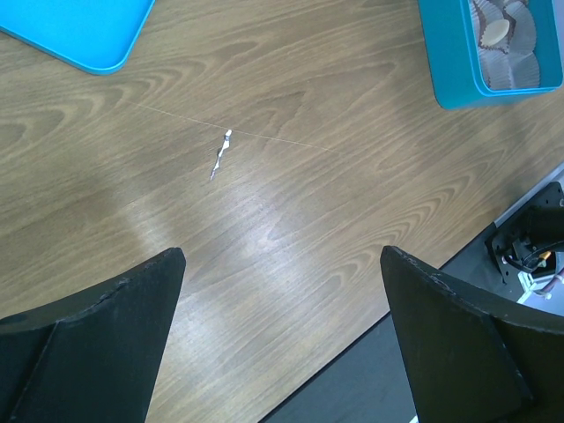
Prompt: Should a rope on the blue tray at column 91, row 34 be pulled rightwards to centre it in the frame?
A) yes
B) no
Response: A

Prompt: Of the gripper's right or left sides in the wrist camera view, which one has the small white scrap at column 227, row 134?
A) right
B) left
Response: B

